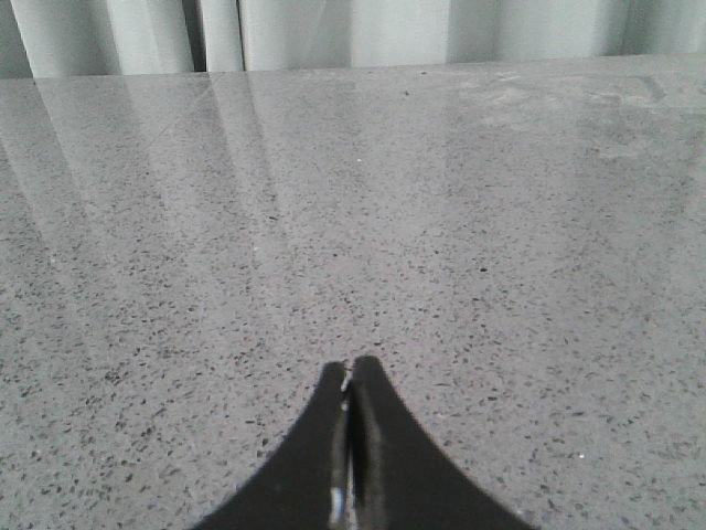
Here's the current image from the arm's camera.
Could you estimate how far point 75,455 is from the camera? Roughly is fine.
Answer:
Looks like 185 millimetres.
Please estimate how far point 543,148 lies from point 75,455. Roughly is fine.
Answer:
Estimated: 343 millimetres.
Who is nearer to the camera, point 162,349 or point 29,229?
Answer:
Point 162,349 is in front.
